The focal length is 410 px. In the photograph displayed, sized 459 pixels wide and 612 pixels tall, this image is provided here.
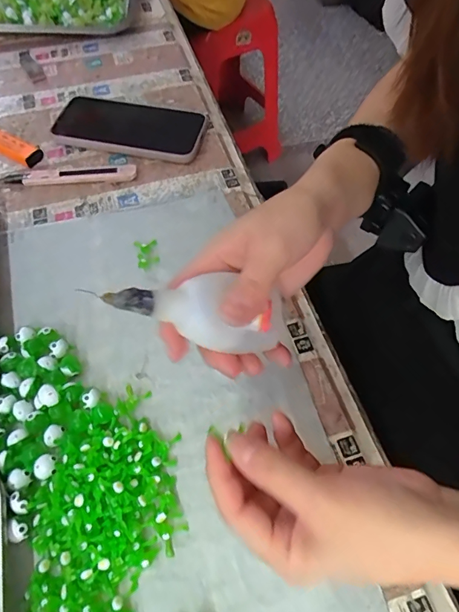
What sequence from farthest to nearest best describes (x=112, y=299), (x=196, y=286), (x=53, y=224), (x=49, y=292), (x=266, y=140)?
(x=266, y=140) → (x=53, y=224) → (x=49, y=292) → (x=196, y=286) → (x=112, y=299)

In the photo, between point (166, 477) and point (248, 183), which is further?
point (248, 183)

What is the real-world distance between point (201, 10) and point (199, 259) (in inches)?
43.42

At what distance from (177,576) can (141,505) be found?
1.78 inches

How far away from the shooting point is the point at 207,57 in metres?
1.183

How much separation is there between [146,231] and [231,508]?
0.266 m

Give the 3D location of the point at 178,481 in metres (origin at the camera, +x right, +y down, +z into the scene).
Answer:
(-0.034, 0.116, 0.274)

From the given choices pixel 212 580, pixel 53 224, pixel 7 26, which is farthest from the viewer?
pixel 7 26

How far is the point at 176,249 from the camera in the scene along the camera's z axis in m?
0.384

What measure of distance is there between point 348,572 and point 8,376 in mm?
253

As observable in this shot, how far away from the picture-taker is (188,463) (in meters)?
0.280

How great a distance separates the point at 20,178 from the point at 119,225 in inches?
5.14

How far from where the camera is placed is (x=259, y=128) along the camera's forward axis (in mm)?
1533

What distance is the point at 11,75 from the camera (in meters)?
0.529

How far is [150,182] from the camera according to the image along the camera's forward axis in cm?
42.7

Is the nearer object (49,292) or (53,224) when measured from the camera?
(49,292)

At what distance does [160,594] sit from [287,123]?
1890mm

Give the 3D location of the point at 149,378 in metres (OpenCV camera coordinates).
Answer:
(-0.061, 0.055, 0.312)

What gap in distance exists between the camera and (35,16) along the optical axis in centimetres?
57.0

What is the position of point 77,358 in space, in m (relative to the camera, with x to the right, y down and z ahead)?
(-0.115, 0.040, 0.314)

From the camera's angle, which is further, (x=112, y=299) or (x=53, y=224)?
(x=53, y=224)

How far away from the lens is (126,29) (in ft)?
1.862

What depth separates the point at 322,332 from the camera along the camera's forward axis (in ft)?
1.125
